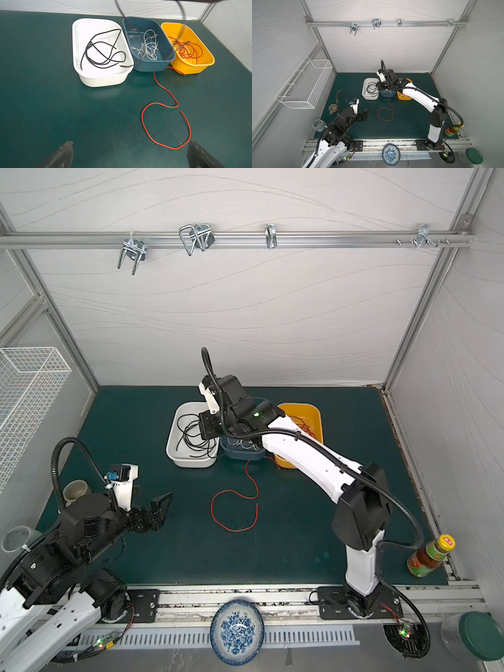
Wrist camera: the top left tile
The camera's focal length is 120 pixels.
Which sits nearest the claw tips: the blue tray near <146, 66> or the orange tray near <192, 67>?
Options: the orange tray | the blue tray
the blue tray
